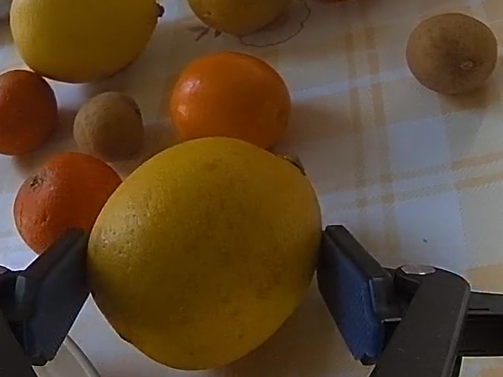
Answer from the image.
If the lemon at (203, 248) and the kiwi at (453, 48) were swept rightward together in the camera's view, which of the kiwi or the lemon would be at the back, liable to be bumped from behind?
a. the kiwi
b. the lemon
b. the lemon
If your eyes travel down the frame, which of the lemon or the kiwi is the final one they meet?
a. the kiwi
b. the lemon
b. the lemon
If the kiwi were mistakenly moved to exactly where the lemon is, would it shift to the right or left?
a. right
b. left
b. left
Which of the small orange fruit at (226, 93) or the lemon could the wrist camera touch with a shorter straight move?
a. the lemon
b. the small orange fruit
a. the lemon
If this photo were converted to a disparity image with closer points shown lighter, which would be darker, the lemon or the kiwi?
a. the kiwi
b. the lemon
a. the kiwi
